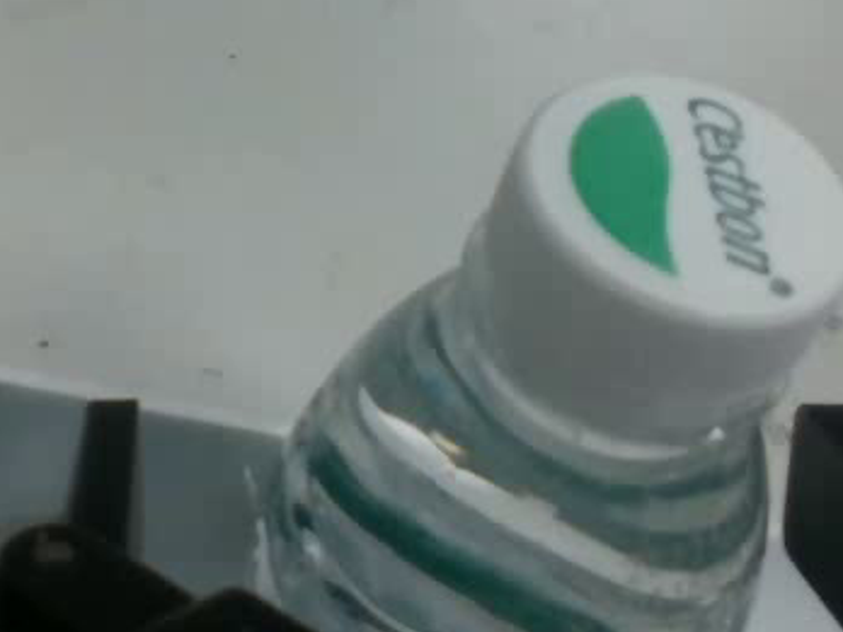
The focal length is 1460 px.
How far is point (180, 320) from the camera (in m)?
0.34
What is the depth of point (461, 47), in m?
0.42
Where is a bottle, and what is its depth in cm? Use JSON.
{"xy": [522, 487], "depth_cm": 15.0}
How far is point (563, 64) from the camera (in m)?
0.42
